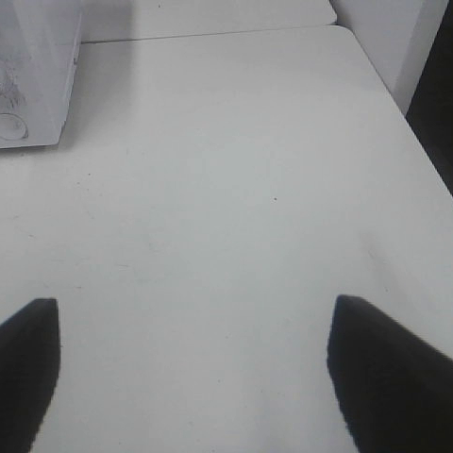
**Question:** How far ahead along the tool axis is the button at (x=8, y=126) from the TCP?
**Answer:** Something like 40.3 cm.

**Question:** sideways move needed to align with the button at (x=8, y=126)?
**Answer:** 18.7 cm left or so.

